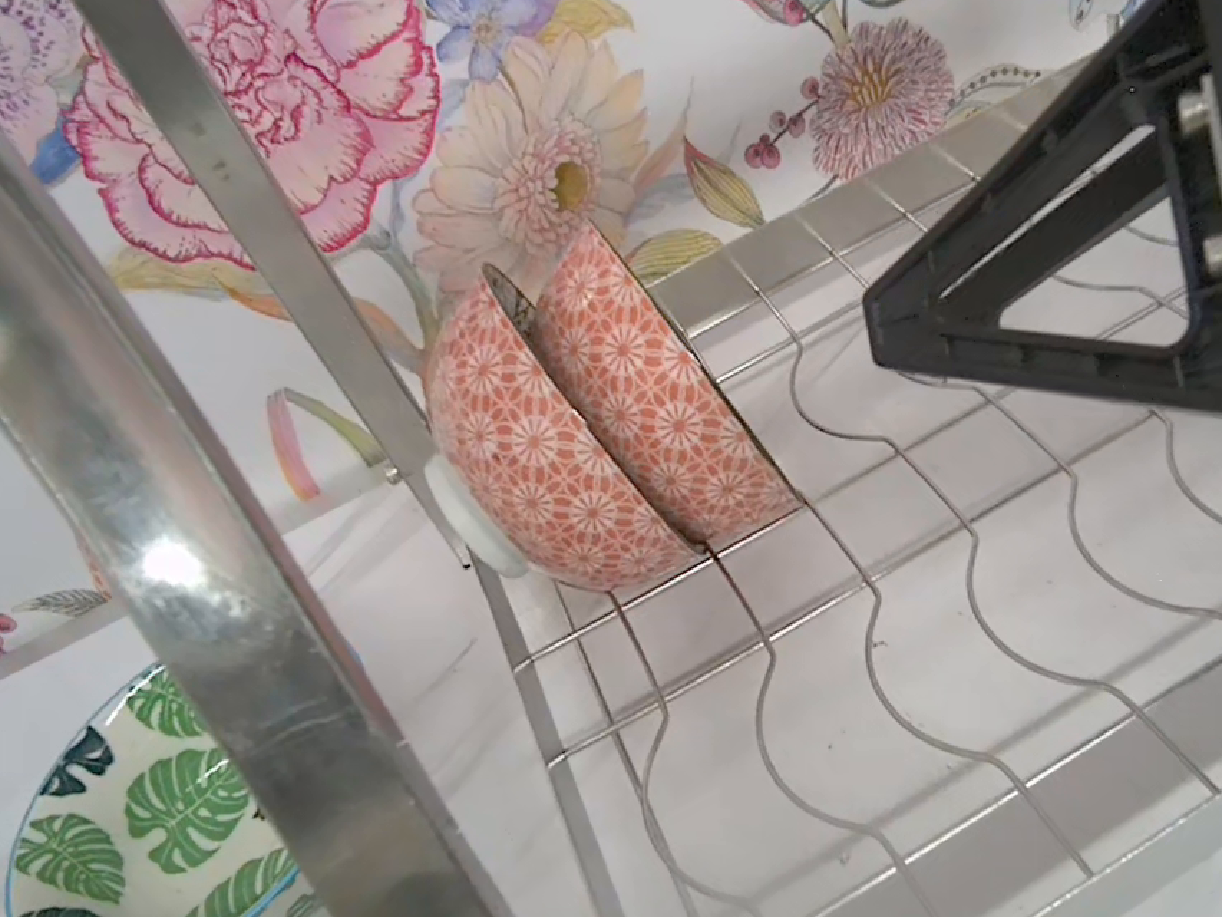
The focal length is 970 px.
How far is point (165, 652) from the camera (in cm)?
13.2
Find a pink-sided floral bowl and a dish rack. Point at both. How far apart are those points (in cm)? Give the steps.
Pink-sided floral bowl: pixel (541, 475), depth: about 28.2 cm
Dish rack: pixel (914, 732), depth: about 31.5 cm
Difference across the image: about 13.8 cm
Depth difference = 31.5 - 28.2 = 3.3 cm
Total distance = sqrt(difference across the image^2 + depth difference^2) = sqrt(13.8^2 + 3.3^2) = 14.2 cm
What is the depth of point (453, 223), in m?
0.478
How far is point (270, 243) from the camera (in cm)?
31.3
